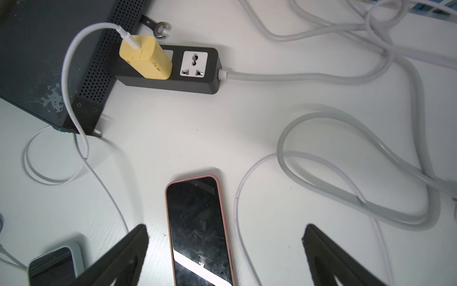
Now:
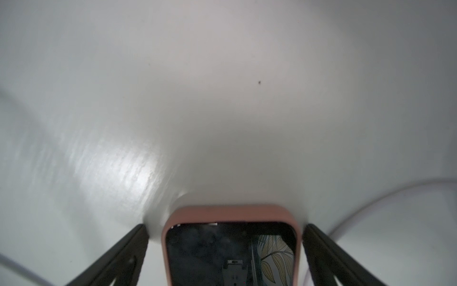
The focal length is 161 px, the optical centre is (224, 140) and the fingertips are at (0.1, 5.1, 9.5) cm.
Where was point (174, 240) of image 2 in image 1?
[170, 191]
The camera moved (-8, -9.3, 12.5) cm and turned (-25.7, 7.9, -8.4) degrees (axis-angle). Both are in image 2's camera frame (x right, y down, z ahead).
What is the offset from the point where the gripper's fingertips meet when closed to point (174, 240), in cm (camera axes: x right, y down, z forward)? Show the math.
Same point in image 1: (170, 191)
Lens distortion: small
Corrected for the turn = (170, 191) rotated by (25.7, -7.9, 8.4) degrees = (144, 108)
Disparity in y = 108 − 240 = -132 px
Pixels from centre = 108 − 140 = -32 px
Depth = (focal length × move down − pixels from centre × move ahead) ÷ disparity = (161 × (-9.3) − (-32) × 12.5) ÷ (-132) = (-1497.3 − (-400)) ÷ (-132) = -1097.3 ÷ (-132) = 8.3 cm
Right of the camera ≈ -2.6 cm
Down from the camera ≈ 4.8 cm
Offset = (right, down, depth) − fingertips = (-2.6, 4.8, 8.3) − (0.1, 5.1, 9.5) = (-2.7, -0.3, -1.2) cm
Would the fingertips close on that exact spot? maybe
